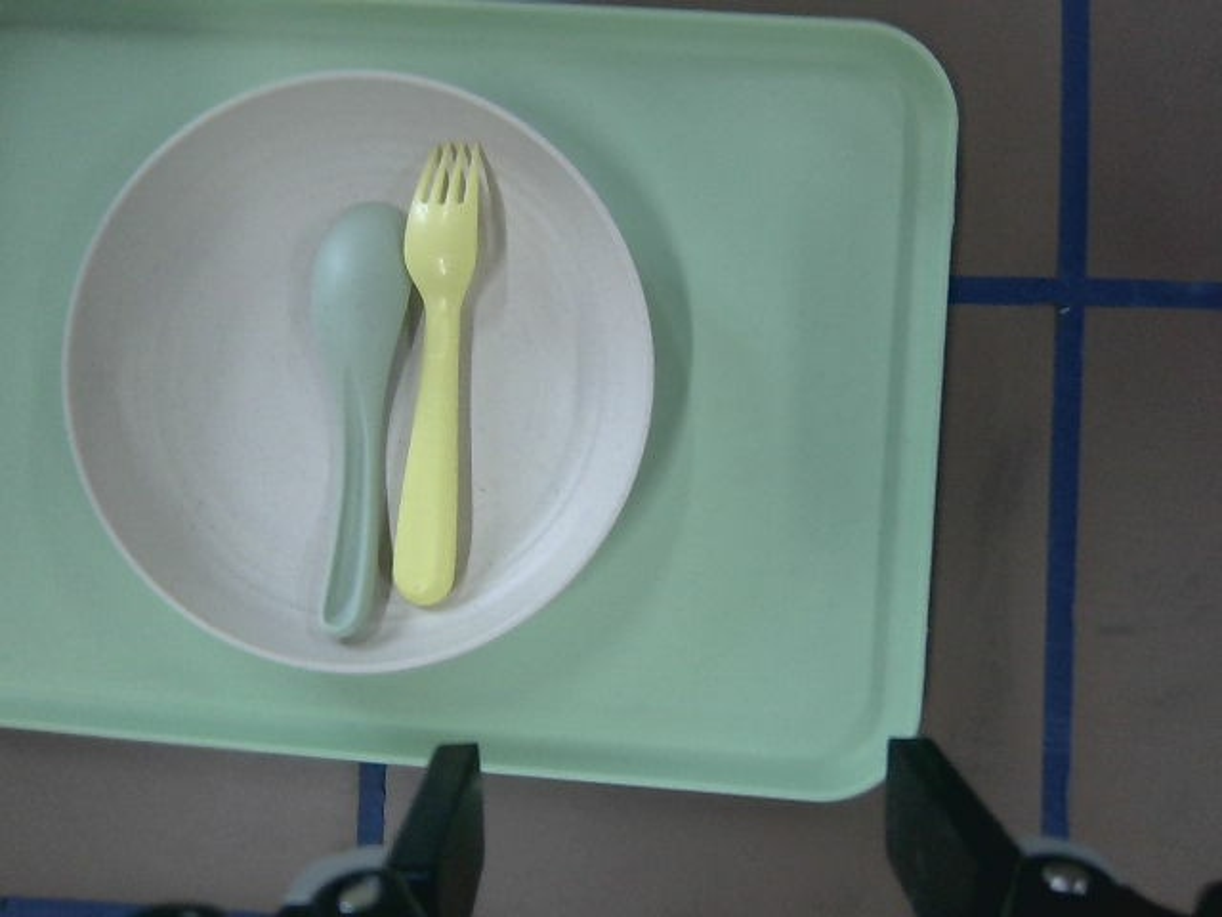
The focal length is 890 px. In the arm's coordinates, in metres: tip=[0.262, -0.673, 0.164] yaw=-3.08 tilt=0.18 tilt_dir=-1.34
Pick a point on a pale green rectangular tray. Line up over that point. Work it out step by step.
Pale green rectangular tray: at (736, 648)
Where the gripper would land: (667, 654)
Offset right in the picture: about 0.024 m
Offset up in the picture: about 0.002 m
Picture right, in the arm's axes = (cos(yaw), sin(yaw)) = (cos(-3.08), sin(-3.08)) = (-0.998, -0.062)
Picture up, in the arm's axes = (-sin(yaw), cos(yaw)) = (0.062, -0.998)
Move = offset right * picture right + offset up * picture up = 0.024 * (-0.998, -0.062) + 0.002 * (0.062, -0.998) = (-0.024, -0.003) m
Target = tip + move = (0.262, -0.673) + (-0.024, -0.003) = (0.238, -0.676) m
Length of the move = sqrt((-0.024)^2 + (-0.003)^2) = 0.024 m
Lined up before moving (within 0.02 m)? 0.024 >= 0.02, so no
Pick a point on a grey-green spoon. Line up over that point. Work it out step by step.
Grey-green spoon: at (358, 297)
Where the gripper would land: (667, 654)
Offset right in the picture: about -0.102 m
Offset up in the picture: about 0.127 m
Picture right, in the arm's axes = (cos(yaw), sin(yaw)) = (cos(-3.08), sin(-3.08)) = (-0.998, -0.062)
Picture up, in the arm's axes = (-sin(yaw), cos(yaw)) = (0.062, -0.998)
Move = offset right * picture right + offset up * picture up = -0.102 * (-0.998, -0.062) + 0.127 * (0.062, -0.998) = (0.110, -0.120) m
Target = tip + move = (0.262, -0.673) + (0.110, -0.120) = (0.372, -0.793) m
Length of the move = sqrt(0.110^2 + (-0.120)^2) = 0.163 m
Lined up before moving (within 0.02 m)? 0.163 >= 0.02, so no
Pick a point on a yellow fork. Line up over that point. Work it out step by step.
Yellow fork: at (443, 218)
Where the gripper would land: (667, 654)
Offset right in the picture: about -0.072 m
Offset up in the picture: about 0.151 m
Picture right, in the arm's axes = (cos(yaw), sin(yaw)) = (cos(-3.08), sin(-3.08)) = (-0.998, -0.062)
Picture up, in the arm's axes = (-sin(yaw), cos(yaw)) = (0.062, -0.998)
Move = offset right * picture right + offset up * picture up = -0.072 * (-0.998, -0.062) + 0.151 * (0.062, -0.998) = (0.081, -0.146) m
Target = tip + move = (0.262, -0.673) + (0.081, -0.146) = (0.343, -0.819) m
Length of the move = sqrt(0.081^2 + (-0.146)^2) = 0.167 m
Lined up before moving (within 0.02 m)? 0.167 >= 0.02, so no
